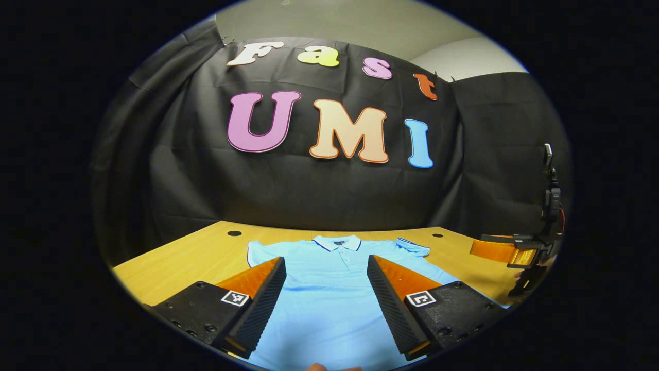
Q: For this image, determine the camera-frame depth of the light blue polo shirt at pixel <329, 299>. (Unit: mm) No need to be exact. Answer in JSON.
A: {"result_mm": 222}
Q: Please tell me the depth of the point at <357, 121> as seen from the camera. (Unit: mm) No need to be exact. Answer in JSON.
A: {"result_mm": 635}
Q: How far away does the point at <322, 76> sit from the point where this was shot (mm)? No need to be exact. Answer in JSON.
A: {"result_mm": 605}
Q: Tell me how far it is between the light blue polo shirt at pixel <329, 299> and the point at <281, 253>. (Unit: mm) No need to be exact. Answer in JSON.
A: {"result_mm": 227}
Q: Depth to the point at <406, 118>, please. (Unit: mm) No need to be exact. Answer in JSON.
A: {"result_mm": 672}
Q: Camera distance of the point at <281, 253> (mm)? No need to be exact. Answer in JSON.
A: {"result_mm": 406}
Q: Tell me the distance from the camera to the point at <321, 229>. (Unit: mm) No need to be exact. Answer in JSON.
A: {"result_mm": 650}
